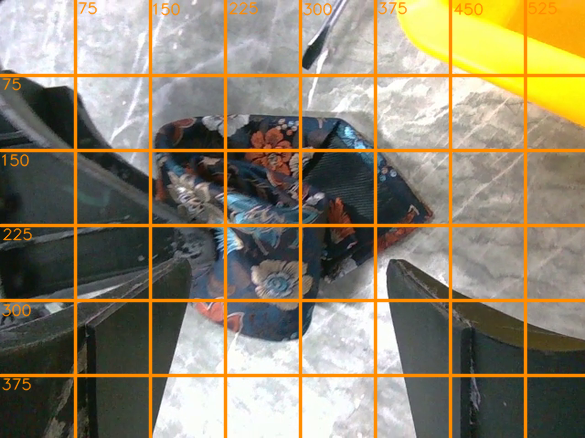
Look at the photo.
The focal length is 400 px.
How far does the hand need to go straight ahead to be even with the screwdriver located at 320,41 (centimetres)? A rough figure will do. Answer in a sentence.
For the fingertips to be even with the screwdriver located at 320,41, the arm must advance 9 cm.
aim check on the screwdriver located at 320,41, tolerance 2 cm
no
